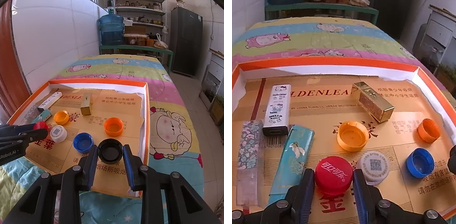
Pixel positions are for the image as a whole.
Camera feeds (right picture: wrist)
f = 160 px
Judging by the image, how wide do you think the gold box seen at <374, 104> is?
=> 3 centimetres
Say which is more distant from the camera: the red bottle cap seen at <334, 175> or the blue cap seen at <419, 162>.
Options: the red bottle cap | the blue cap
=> the blue cap
